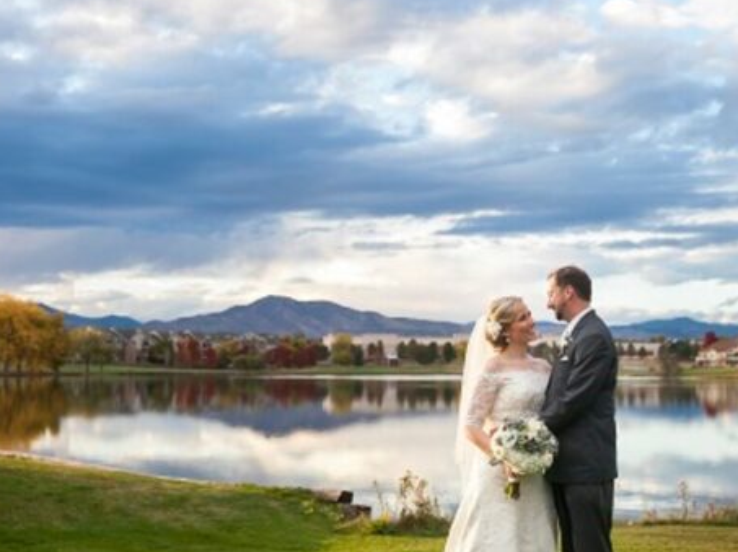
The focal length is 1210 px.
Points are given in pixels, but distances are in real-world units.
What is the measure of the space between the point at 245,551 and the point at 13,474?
7.11 m

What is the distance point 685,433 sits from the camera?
54.9m

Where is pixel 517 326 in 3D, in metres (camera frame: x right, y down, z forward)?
(1.21, 0.42, 9.82)

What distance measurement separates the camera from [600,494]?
31.2 feet

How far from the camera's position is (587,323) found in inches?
372

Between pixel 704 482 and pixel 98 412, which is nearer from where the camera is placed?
pixel 704 482

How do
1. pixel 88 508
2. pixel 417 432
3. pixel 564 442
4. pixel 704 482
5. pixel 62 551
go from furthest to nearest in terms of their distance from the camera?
pixel 417 432, pixel 704 482, pixel 88 508, pixel 62 551, pixel 564 442

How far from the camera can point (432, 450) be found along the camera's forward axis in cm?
4596

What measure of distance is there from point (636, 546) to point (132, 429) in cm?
4573

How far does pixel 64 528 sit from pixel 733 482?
881 inches

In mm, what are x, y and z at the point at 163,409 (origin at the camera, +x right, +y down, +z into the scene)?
(-12673, 8301, 76881)

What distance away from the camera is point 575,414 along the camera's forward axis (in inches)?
368

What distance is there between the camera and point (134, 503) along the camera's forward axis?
76.2ft

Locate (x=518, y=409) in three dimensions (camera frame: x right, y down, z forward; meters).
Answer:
(1.22, 1.09, 9.79)

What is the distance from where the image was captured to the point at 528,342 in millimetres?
9975

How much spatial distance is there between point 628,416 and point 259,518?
4932cm

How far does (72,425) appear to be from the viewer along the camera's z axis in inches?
2365

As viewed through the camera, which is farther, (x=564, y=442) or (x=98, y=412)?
(x=98, y=412)

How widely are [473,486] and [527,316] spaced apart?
1.46m

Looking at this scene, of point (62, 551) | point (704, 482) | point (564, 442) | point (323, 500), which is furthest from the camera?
point (704, 482)

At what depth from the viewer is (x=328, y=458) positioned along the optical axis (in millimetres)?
44410

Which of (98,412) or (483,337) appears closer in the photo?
(483,337)

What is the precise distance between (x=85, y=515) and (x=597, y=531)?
46.7 feet
